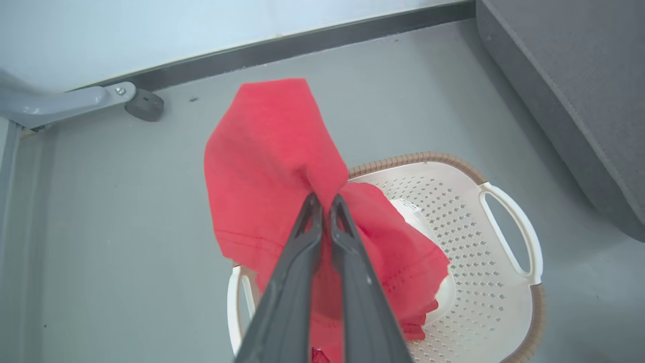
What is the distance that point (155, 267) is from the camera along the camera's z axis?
1.304ft

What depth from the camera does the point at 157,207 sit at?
43.0 centimetres

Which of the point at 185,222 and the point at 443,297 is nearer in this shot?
the point at 443,297

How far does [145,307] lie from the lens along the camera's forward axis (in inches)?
14.87

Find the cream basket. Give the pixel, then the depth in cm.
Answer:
(468,262), 33.7 cm

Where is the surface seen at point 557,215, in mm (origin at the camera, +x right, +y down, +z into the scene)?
(425, 43, 436)

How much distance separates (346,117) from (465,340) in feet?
1.33

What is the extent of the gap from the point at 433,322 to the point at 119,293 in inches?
19.17

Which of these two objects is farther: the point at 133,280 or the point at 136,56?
the point at 136,56

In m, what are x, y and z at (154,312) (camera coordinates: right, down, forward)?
(-0.268, 0.190, 0.376)

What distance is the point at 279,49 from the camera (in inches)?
20.20

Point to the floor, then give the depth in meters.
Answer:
[126,227], 0.417 meters

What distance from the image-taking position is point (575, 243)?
0.42 m

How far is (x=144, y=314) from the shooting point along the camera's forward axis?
0.38 meters

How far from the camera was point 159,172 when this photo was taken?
45.0 cm

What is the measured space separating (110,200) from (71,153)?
0.14m

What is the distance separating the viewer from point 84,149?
462 mm

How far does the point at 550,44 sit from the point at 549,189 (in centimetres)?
25.1

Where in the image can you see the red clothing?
[262, 166]

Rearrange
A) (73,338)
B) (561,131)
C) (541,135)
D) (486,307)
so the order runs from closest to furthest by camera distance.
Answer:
(486,307), (73,338), (561,131), (541,135)
